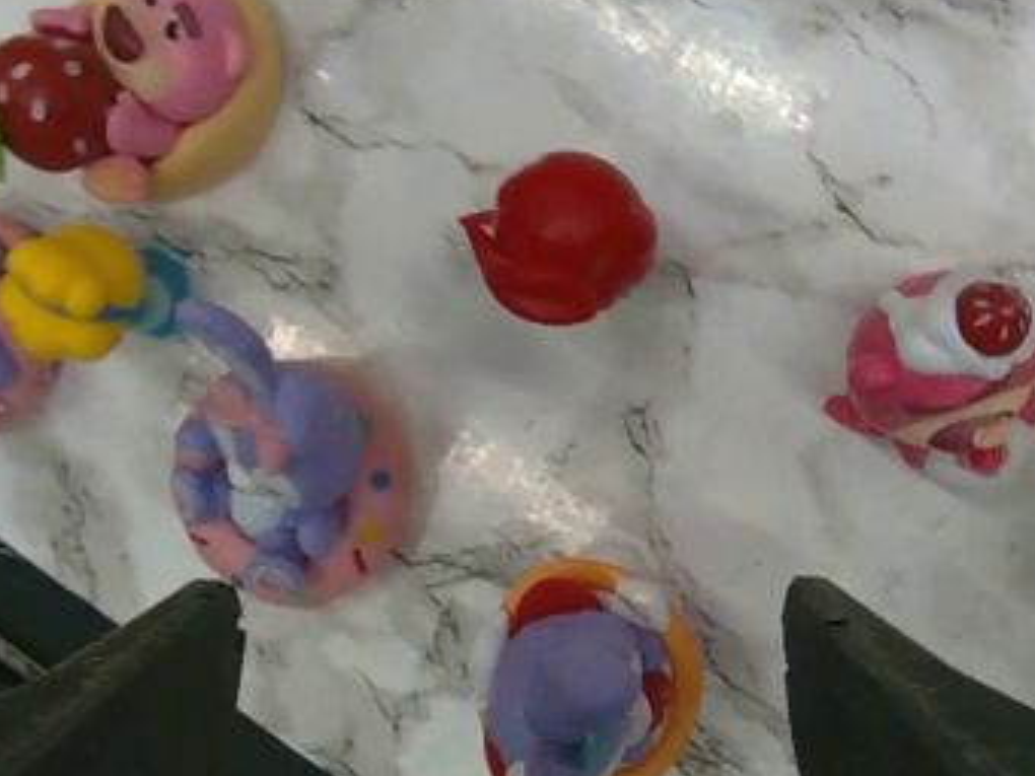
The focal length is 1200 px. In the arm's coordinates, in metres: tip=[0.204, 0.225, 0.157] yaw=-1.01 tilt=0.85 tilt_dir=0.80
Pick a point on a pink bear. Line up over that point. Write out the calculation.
Pink bear: at (156, 62)
Spot straight below the gripper: (687, 500)
Error right in the picture ≈ -0.113 m
Error up in the picture ≈ 0.102 m
Picture right, in the arm's axes = (cos(yaw), sin(yaw)) = (cos(-1.01), sin(-1.01)) = (0.532, -0.847)
Picture up, in the arm's axes = (-sin(yaw), cos(yaw)) = (0.847, 0.532)
Move = error right · picture right + error up · picture up = -0.113 · (0.532, -0.847) + 0.102 · (0.847, 0.532) = (0.026, 0.150) m
Target = tip + move = (0.204, 0.225) + (0.026, 0.150) = (0.230, 0.375) m
Distance to move = √(0.026² + 0.150²) = 0.152 m
Already lined up (within 0.02 m)? 0.152 ≥ 0.02, so no
